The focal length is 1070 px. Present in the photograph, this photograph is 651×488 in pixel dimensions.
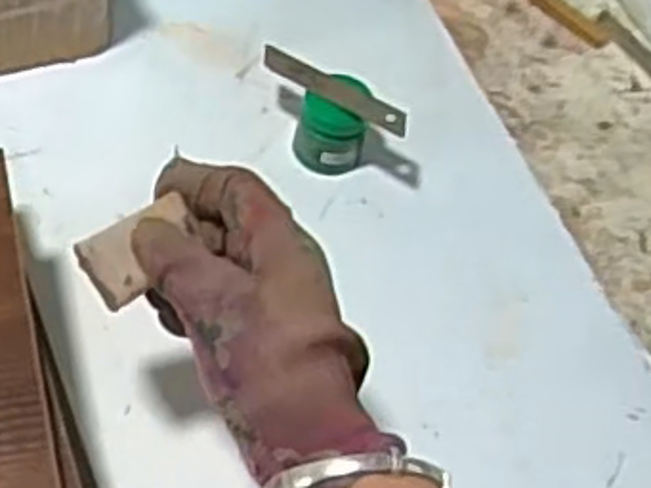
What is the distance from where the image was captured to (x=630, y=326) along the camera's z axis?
0.629 meters

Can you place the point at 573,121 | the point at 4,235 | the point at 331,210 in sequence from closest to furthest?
the point at 4,235 → the point at 331,210 → the point at 573,121

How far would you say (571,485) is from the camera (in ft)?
1.800

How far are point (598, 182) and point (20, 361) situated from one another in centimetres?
41.9

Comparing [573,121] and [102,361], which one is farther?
[573,121]

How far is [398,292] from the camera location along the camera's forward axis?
604mm

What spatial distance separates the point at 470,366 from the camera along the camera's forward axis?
22.90 inches

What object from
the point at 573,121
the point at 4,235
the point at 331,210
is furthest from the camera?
the point at 573,121

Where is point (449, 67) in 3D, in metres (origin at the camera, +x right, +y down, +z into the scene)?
(0.079, -0.116, 0.730)

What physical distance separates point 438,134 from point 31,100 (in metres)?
0.253

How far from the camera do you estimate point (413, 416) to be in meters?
0.553

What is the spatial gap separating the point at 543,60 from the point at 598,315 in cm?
22.1

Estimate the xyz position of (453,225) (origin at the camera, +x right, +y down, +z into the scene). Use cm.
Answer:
(7.2, -1.0, 63.9)

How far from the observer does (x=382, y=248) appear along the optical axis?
0.622 m

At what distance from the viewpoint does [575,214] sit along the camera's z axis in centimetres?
68.7

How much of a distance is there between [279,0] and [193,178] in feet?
1.089

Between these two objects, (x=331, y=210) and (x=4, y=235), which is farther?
(x=331, y=210)

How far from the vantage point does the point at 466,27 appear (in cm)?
77.4

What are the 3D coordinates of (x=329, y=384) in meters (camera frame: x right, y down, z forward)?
(0.001, 0.050, 0.383)

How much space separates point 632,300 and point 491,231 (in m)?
0.091

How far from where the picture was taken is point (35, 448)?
1.315 feet

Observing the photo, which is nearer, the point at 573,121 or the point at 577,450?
the point at 577,450

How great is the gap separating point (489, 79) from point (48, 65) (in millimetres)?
294
